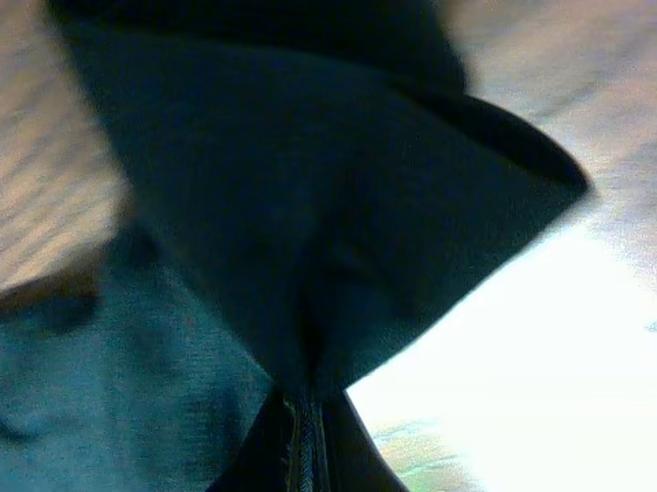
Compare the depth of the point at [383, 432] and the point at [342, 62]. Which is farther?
The point at [383, 432].
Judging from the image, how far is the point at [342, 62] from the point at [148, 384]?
Around 3.8 inches.
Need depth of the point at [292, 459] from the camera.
Around 2.4 inches.
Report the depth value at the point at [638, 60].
Around 2.9 inches.
